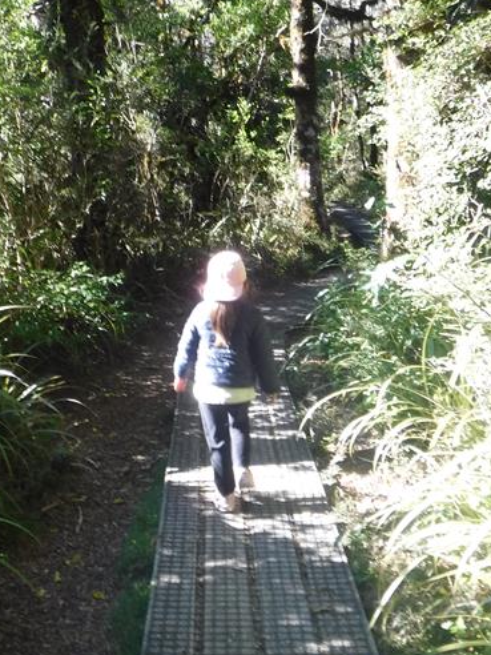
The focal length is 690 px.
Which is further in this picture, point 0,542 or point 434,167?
point 434,167

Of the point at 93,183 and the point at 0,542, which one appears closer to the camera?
the point at 0,542

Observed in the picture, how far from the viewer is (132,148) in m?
8.83

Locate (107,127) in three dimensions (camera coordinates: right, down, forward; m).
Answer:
(-1.65, -2.38, 8.07)

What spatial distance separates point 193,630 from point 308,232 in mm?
9691

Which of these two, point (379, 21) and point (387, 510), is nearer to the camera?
point (387, 510)

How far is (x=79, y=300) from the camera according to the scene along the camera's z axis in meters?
6.55

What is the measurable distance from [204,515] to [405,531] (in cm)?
120

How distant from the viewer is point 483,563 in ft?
9.32

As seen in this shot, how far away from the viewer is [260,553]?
13.2ft

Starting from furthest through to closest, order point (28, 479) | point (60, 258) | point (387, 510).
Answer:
point (60, 258) → point (28, 479) → point (387, 510)

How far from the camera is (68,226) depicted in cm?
772

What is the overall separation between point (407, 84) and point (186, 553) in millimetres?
4438

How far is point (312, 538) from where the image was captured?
13.5ft

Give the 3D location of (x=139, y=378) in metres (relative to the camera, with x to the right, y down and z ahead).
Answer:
(-1.07, 0.51, 6.96)

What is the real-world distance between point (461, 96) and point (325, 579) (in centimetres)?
404

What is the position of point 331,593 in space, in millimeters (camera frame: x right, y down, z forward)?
(431, 1337, 3626)

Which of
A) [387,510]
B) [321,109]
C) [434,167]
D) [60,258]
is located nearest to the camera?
[387,510]

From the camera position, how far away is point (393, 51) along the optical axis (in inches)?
258

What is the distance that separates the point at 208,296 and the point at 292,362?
113 inches

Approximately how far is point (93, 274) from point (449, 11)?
4549 mm

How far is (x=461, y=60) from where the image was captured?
5.66 meters

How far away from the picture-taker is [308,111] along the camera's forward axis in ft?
40.2
